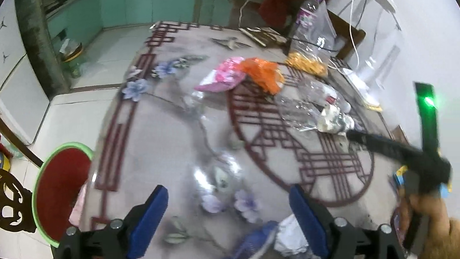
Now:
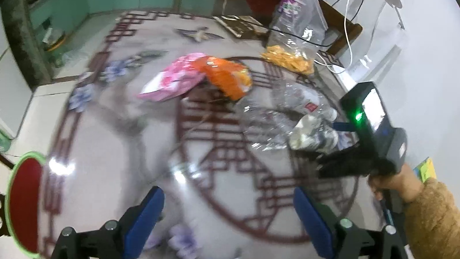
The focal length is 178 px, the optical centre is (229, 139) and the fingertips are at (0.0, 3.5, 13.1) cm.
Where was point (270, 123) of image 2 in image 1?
[301, 112]
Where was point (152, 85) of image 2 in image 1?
[208, 79]
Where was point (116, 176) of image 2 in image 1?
[182, 152]
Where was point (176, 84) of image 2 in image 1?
[231, 79]
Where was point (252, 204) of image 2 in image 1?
[296, 172]
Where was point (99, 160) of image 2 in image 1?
[162, 139]
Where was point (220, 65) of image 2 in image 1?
[264, 64]
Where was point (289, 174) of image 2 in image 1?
[320, 151]
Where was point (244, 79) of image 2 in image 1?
[281, 77]
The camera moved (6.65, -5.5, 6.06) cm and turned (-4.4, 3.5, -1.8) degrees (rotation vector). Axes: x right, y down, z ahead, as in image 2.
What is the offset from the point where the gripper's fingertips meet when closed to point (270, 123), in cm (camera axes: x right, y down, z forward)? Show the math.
Match in image 1: (301, 112)
Lens distortion: too large to triangulate
Depth by eye ≈ 32.2 cm
Right of the camera ≈ 7.6 cm
Down from the camera ≈ -2.8 cm
Offset = (right, down, depth) - fingertips = (7.6, -2.8, 32.2) - (0.0, 3.5, 13.1) = (7.6, -6.3, 19.1) cm
If I closed now, would that point be between the fingertips? no
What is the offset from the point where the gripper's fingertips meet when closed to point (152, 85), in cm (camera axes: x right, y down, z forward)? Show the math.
Match in image 1: (208, 79)
Lens distortion: too large to triangulate
Depth by eye ≈ 25.8 cm
Right of the camera ≈ -12.4 cm
Down from the camera ≈ -8.7 cm
Offset = (right, down, depth) - fingertips = (-12.4, -8.7, 25.8) - (0.0, 3.5, 13.1) = (-12.4, -12.2, 12.7) cm
If I closed now, would that point be between the fingertips? no
